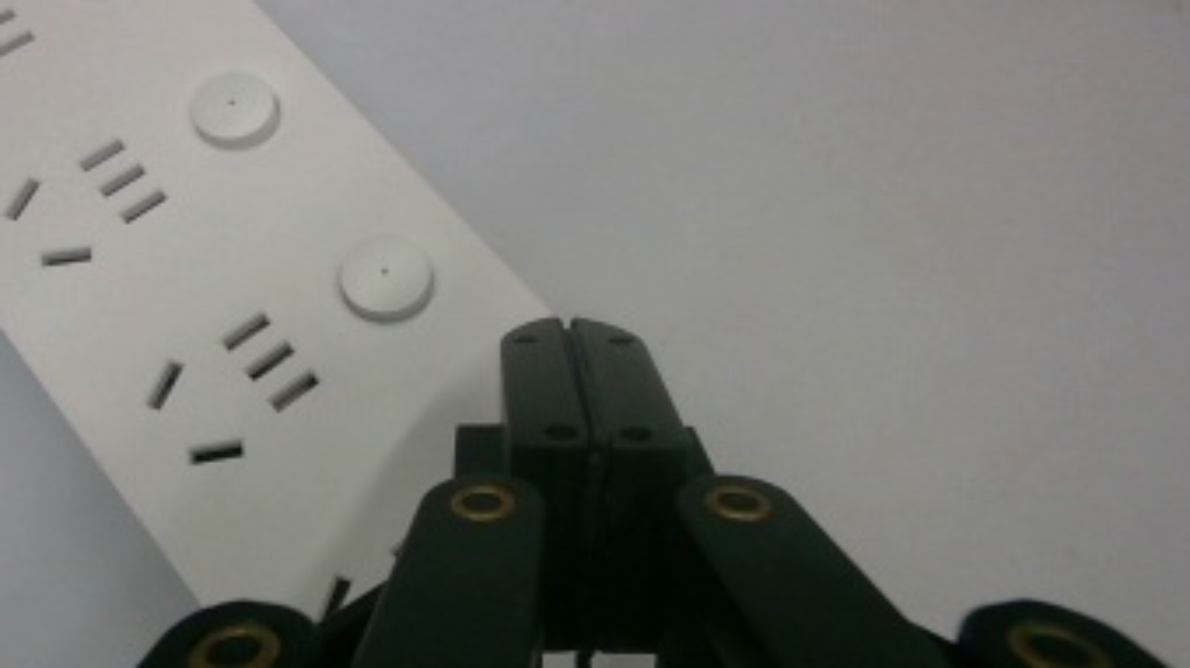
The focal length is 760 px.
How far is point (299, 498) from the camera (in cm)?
10.8
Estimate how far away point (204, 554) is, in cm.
10.5
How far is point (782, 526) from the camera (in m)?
0.07
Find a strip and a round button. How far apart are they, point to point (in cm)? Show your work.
Strip: at (92, 264), depth ≈ 11.8 cm
Round button: at (386, 278), depth ≈ 11.8 cm
Offset across the image ≈ 4.6 cm
Depth offset = 11.8 - 11.8 = 0.0 cm
Total distance = √(offset across the image² + depth offset²) = √(4.6² + 0.0²) = 4.6 cm
